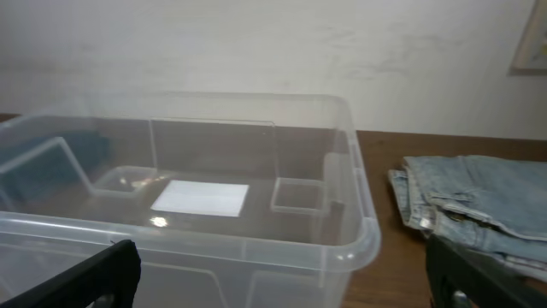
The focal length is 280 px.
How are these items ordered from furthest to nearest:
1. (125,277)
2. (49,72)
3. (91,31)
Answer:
(49,72)
(91,31)
(125,277)

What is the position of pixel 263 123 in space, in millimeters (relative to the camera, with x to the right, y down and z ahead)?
(-11, -43, 404)

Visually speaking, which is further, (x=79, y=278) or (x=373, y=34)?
(x=373, y=34)

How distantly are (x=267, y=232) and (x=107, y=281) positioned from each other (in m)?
0.271

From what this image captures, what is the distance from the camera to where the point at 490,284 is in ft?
0.217

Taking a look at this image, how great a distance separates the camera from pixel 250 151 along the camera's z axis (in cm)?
42.6

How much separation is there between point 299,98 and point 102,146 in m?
0.317

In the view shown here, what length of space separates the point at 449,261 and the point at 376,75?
528mm

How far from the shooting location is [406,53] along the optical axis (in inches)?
20.52

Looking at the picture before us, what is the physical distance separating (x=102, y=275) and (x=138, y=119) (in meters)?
0.399

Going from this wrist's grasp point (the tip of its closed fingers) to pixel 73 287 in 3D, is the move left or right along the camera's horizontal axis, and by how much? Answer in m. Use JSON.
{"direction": "left", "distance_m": 0.047}

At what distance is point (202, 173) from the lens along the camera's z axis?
0.451m

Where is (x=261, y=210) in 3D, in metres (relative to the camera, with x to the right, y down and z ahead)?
(-0.013, 0.078, 0.372)

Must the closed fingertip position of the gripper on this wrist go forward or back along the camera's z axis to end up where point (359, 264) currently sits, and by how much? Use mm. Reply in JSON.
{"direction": "forward", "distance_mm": 50}

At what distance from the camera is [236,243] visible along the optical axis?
0.156 meters

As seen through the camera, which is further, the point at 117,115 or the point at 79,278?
the point at 117,115

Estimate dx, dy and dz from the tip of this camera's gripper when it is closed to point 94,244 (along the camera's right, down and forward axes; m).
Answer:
(-0.113, 0.023, 0.081)

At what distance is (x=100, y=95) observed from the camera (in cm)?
41.3

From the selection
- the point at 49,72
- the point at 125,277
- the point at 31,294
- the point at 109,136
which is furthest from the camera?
the point at 49,72

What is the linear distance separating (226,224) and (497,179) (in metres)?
0.373

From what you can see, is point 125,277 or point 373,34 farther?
point 373,34

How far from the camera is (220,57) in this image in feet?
1.931

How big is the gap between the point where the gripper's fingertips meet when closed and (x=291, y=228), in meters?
0.256

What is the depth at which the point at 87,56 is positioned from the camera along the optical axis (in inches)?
25.12

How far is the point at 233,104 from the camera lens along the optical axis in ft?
1.327

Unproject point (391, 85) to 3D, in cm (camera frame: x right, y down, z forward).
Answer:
(24.0, -13.6, 55.3)

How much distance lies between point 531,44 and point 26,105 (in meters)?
1.131
